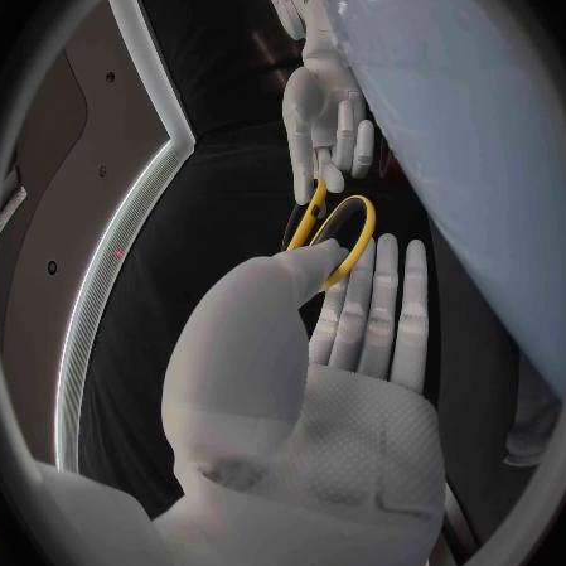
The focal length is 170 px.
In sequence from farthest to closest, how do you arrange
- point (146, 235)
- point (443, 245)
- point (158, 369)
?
point (146, 235) → point (158, 369) → point (443, 245)

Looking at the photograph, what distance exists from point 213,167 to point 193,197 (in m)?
0.246

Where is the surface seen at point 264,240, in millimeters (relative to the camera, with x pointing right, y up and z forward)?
(-79, 144, 707)

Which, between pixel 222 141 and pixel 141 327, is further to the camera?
pixel 222 141

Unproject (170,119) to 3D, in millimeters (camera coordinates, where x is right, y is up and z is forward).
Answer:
(-897, 1028, 949)

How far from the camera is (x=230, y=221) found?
0.801 m

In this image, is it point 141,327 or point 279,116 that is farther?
point 279,116

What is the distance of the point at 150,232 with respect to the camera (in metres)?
0.941

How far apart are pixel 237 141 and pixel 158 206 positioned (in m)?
0.714

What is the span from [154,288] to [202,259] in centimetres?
31.9

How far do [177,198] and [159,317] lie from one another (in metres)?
0.700

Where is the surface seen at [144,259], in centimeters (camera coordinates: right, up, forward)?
(-85.8, 11.6, 85.9)

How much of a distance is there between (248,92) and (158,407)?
1.596 metres

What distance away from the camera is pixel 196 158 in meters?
1.185

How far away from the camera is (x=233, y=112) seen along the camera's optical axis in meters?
1.068

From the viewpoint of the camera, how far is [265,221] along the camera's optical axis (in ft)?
2.450

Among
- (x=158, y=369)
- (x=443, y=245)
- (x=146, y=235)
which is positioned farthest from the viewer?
(x=146, y=235)

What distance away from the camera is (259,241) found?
711 millimetres

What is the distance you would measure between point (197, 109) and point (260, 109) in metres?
0.540

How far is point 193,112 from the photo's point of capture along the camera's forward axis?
105.1cm

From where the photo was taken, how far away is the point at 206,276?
0.710 metres

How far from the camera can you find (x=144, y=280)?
2.617ft
